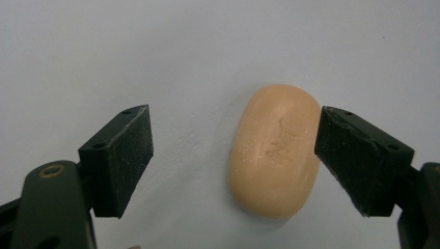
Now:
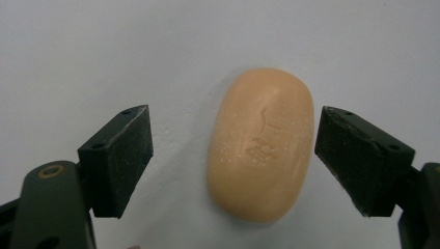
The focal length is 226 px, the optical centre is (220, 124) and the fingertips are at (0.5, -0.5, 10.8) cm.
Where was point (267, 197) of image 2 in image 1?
[283, 195]
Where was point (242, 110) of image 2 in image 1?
[262, 118]
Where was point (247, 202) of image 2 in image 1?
[265, 199]
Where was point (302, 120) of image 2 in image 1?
[314, 130]
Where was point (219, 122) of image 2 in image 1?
[242, 128]
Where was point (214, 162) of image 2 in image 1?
[236, 162]
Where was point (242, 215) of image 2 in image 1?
[260, 210]
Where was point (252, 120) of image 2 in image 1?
[271, 127]
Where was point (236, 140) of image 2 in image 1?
[256, 143]
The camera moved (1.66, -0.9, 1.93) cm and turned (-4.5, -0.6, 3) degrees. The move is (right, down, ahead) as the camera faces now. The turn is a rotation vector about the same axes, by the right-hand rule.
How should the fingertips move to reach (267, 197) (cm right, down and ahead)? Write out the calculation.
In image 1: (283, 195)
Lens distortion: small
Corrected for the turn = (283, 195) rotated by (4.5, 0.6, -3) degrees = (287, 173)
Parallax in y = 173 - 197 = -24 px
Pixels from centre = 173 - 124 = 49 px
Depth = (focal length * move down - pixels from centre * move ahead) / parallax = (226 * (-0.9) - 49 * 1.93) / (-24) = (-203.4 - 94.57) / (-24) = -297.97 / (-24) = 12.4 cm
Right of the camera = (x - centre x) * depth / focal length = (267 - 220) * 12.4 / 226 = 2.6 cm
Down from the camera = (y - centre y) * depth / focal length = (197 - 124) * 12.4 / 226 = 4.0 cm
Offset = (right, down, depth) - fingertips = (2.6, 4.0, 12.4) - (0.5, -0.5, 10.8) = (2.1, 4.5, 1.6) cm
Between the fingers? no
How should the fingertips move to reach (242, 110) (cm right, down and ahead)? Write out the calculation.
In image 1: (262, 118)
Lens distortion: small
Corrected for the turn = (262, 118) rotated by (4.5, 0.6, -3) degrees = (264, 98)
Parallax in x = 264 - 242 = 22 px
Pixels from centre = 264 - 220 = 44 px
Depth = (focal length * move right - pixels from centre * move ahead) / parallax = (226 * 1.66 - 44 * 1.93) / 22 = (375.16 - 84.92) / 22 = 290.24 / 22 = 13.2 cm
Right of the camera = (x - centre x) * depth / focal length = (242 - 220) * 13.2 / 226 = 1.3 cm
Down from the camera = (y - centre y) * depth / focal length = (110 - 124) * 13.2 / 226 = -0.8 cm
Offset = (right, down, depth) - fingertips = (1.3, -0.8, 13.2) - (0.5, -0.5, 10.8) = (0.8, -0.3, 2.4) cm
Between the fingers? no
